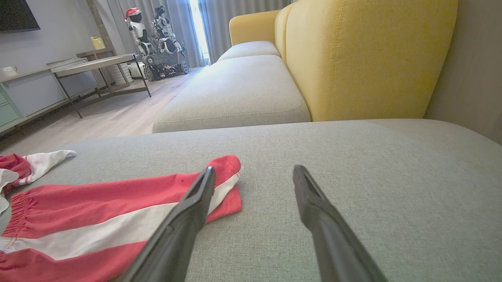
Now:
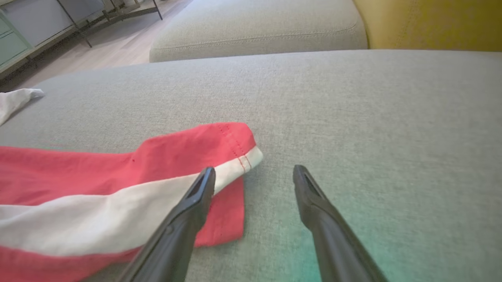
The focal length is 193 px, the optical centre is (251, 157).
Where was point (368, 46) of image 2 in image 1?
[311, 119]
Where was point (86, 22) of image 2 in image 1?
[78, 96]
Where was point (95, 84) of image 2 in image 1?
[123, 146]
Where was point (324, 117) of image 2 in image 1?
[277, 158]
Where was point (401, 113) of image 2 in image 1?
[315, 154]
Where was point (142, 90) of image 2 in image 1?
[164, 149]
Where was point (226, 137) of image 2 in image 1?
[226, 164]
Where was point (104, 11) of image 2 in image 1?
[96, 88]
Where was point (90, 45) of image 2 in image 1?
[80, 116]
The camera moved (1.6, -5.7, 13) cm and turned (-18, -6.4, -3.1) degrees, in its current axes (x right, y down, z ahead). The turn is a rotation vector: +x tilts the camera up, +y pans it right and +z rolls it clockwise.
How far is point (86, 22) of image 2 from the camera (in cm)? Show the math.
Same point in image 1: (78, 96)
Lens distortion: too large to triangulate
Estimated depth: about 195.2 cm
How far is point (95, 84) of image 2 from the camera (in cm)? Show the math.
Same point in image 1: (123, 146)
Lens distortion: small
Corrected for the turn = (123, 146) rotated by (18, 6.4, 3.1) degrees = (147, 78)
Shift in x = 147 - 95 = 52 px
Pixels from centre = 147 - 251 = -104 px
Depth = (focal length * move right - pixels from centre * move ahead) / shift = (193 * 1.6 - (-104) * 13) / 52 = (308.8 - (-1352)) / 52 = 1660.8 / 52 = 31.9 cm
